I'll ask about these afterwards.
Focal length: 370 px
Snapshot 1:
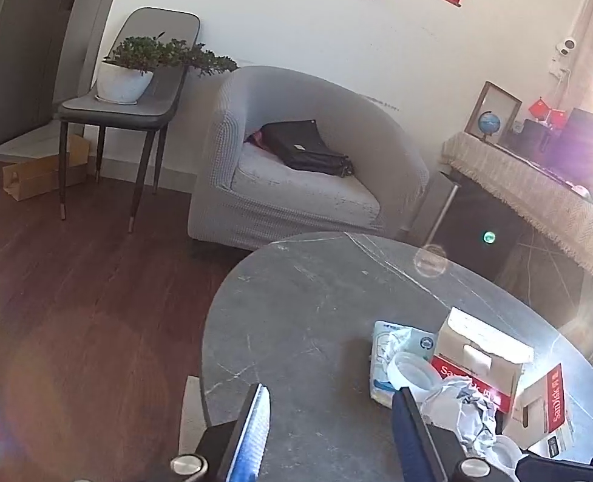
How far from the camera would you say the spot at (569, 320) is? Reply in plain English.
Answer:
Its depth is about 44 inches.
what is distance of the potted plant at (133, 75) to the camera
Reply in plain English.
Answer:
Roughly 45 inches from the viewpoint.
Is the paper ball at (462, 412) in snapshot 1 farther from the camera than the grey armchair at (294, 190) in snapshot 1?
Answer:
no
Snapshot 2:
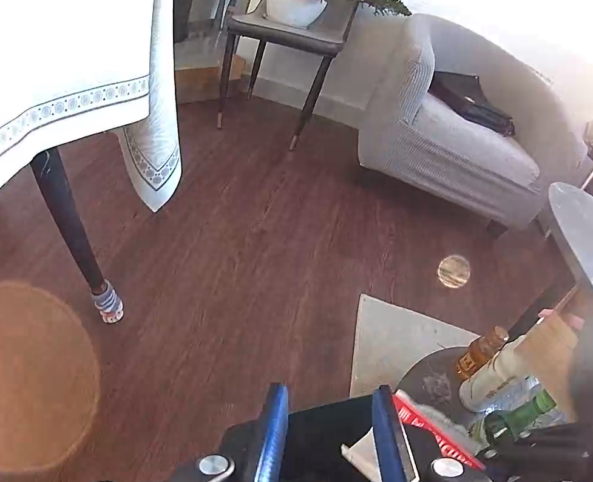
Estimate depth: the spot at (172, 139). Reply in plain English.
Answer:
Maybe 18 inches.
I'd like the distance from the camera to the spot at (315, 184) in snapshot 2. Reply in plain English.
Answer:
About 48 inches.
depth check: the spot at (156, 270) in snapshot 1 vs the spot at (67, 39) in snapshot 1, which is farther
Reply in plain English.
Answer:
The spot at (67, 39) in snapshot 1 is more distant.
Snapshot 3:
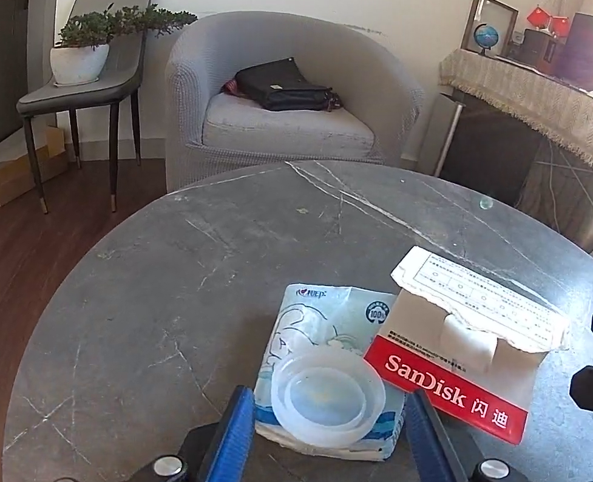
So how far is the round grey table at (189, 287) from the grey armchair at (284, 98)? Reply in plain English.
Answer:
About 40 inches apart.
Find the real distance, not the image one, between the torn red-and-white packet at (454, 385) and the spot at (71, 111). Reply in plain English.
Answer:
Straight line: 66 inches.
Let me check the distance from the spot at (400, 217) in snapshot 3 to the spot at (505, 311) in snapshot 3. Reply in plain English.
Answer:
Straight line: 7 inches.
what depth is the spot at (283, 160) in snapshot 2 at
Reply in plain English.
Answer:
The spot at (283, 160) in snapshot 2 sits about 51 inches away.
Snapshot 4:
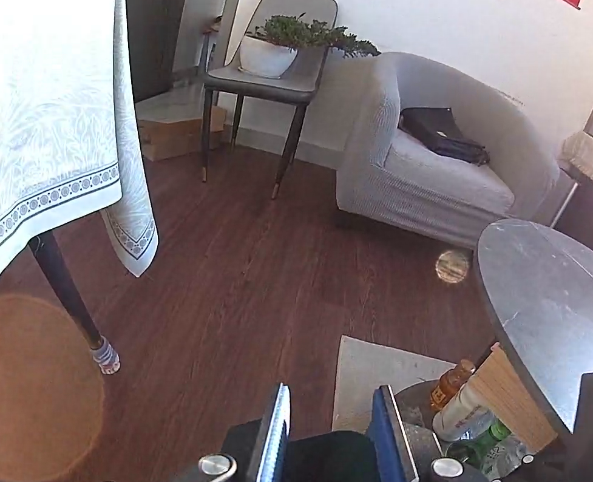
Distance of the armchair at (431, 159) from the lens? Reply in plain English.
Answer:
Approximately 45 inches.
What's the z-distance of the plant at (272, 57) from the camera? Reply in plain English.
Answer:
Approximately 50 inches.
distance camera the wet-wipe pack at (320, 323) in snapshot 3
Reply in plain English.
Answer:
I'd say 6 inches.
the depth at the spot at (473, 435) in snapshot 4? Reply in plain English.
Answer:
The spot at (473, 435) in snapshot 4 sits about 21 inches away.
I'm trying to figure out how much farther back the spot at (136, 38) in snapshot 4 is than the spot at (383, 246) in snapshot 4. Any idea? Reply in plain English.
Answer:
About 25 inches further away.
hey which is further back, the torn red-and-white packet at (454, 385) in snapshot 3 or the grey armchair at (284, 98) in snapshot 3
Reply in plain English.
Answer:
The farther one is the grey armchair.
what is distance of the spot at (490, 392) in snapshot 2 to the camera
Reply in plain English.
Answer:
Depth: 20 inches.
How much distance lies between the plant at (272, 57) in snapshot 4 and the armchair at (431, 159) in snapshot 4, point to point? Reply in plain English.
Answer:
Straight line: 27 inches.
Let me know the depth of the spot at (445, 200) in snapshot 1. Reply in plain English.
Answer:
Maybe 62 inches.
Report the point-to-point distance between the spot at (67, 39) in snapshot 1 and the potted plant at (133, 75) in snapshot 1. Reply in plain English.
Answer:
65 inches or so.
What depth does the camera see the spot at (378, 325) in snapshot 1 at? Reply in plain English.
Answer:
Estimated at 11 inches.
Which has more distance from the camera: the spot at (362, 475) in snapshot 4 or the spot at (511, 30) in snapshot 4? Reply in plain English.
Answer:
It's the spot at (511, 30) in snapshot 4.
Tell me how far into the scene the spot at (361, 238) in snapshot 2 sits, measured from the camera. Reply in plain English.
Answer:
About 42 inches.
